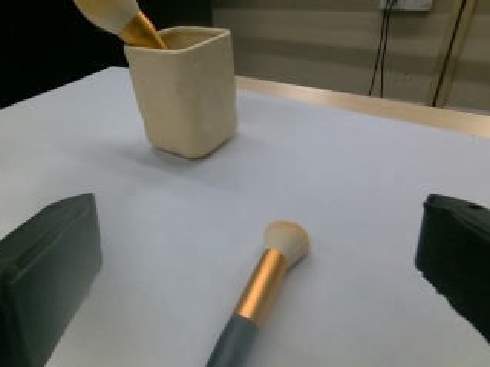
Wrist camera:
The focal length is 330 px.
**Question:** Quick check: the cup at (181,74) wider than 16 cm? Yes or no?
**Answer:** no

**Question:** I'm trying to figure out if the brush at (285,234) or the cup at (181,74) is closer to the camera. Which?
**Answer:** The brush, by the look of it.

